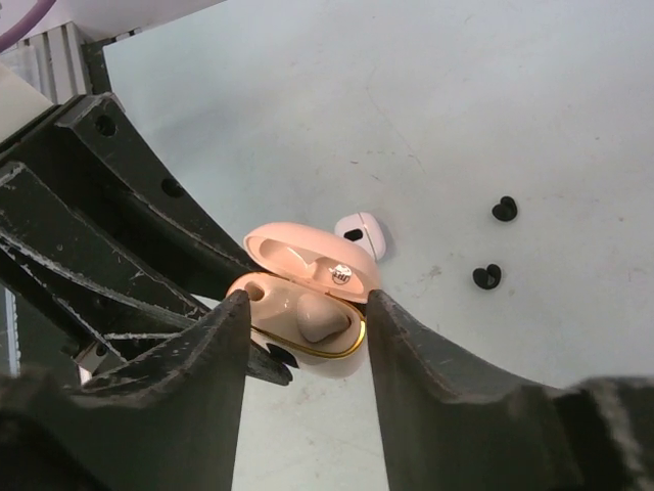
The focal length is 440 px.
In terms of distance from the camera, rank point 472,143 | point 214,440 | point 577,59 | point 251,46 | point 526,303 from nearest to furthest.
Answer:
point 214,440 < point 526,303 < point 472,143 < point 577,59 < point 251,46

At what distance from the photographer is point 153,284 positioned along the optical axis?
6.17 inches

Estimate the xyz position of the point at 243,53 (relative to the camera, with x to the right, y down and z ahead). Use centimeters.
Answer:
(-11.3, -25.9, 58.9)

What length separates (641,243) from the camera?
1.393 feet

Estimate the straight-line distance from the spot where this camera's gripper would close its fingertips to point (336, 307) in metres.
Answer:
0.01

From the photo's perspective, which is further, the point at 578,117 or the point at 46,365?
the point at 578,117

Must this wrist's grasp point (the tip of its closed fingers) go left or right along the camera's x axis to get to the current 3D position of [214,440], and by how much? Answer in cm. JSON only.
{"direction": "left", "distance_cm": 1.7}

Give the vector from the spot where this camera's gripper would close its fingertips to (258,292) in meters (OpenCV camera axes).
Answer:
(-0.019, -0.001, 0.013)

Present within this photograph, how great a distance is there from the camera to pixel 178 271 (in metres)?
0.19

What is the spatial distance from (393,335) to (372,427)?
1.007 ft

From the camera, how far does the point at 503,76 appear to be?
52.7cm

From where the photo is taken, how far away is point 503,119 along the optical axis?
0.50m

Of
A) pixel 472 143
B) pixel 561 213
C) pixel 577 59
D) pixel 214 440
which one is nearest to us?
pixel 214 440

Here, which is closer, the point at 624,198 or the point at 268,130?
the point at 624,198

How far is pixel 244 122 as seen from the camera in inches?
21.13

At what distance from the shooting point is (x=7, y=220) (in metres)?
0.13

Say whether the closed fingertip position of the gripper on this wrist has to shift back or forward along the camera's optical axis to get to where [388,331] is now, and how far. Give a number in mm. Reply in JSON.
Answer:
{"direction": "back", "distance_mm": 43}

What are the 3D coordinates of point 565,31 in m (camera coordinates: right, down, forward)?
(0.292, -0.263, 0.546)

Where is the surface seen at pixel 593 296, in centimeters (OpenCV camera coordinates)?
(24.2, 4.6, 40.8)

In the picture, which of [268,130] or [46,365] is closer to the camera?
[46,365]

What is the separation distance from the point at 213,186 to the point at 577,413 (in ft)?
1.62

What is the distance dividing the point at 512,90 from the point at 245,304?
0.49 meters

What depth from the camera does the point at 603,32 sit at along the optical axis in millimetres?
540

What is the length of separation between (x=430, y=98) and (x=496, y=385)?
19.70 inches

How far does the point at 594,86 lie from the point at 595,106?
30 millimetres

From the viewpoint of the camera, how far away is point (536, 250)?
16.98 inches

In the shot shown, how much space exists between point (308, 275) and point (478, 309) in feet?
0.99
